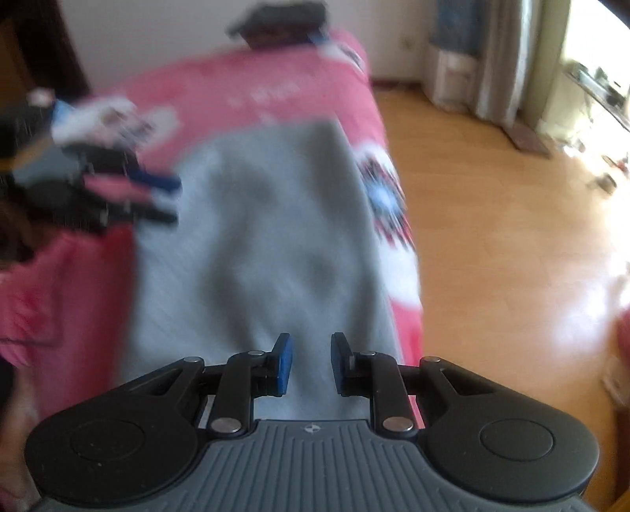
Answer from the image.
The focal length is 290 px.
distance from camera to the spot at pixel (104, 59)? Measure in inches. I'd say 48.7 inches.
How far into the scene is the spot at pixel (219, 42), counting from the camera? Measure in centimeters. Maybe 130.8 centimeters.
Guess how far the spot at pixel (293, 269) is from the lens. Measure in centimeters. 27.9 centimeters, roughly.
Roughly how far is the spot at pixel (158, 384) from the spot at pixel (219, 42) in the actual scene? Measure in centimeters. Just about 193.3 centimeters.
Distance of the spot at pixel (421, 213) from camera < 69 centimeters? no
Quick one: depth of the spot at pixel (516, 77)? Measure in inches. That's 37.9 inches.
